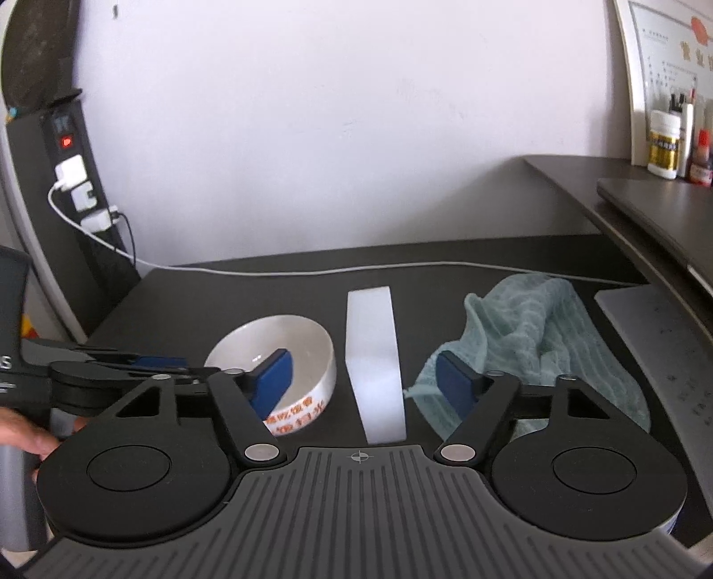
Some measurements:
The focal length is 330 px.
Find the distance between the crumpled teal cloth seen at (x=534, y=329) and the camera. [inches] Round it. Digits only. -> 10
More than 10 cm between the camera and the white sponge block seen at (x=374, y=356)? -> Yep.
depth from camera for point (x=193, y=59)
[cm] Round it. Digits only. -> 37
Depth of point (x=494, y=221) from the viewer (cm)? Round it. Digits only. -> 46
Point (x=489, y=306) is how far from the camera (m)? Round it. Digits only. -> 0.32
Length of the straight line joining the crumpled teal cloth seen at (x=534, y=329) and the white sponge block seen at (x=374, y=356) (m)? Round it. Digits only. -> 0.16
